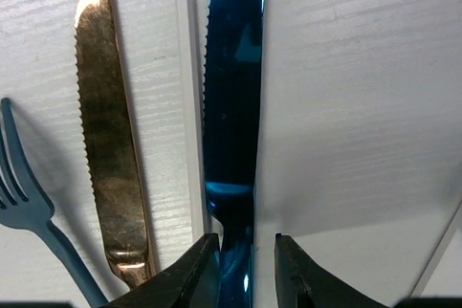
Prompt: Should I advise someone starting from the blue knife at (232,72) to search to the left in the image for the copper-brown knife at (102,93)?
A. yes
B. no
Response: A

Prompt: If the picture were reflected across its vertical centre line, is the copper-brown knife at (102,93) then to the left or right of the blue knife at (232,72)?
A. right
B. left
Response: A

